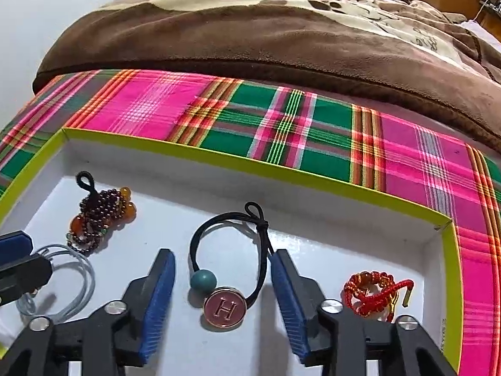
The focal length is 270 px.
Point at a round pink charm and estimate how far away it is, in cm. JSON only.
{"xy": [224, 308], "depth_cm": 11.6}
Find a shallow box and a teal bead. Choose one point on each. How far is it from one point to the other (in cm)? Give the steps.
Shallow box: at (323, 194), depth ~ 13.7 cm
Teal bead: at (203, 281), depth ~ 12.3 cm
Offset across the image ~ 7.7 cm
Depth offset = 13.7 - 12.3 = 1.4 cm
Total distance = sqrt(offset across the image**2 + depth offset**2) = sqrt(7.7**2 + 1.4**2) = 7.8 cm
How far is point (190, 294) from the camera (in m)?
0.13
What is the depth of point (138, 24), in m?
0.56
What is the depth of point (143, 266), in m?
0.14
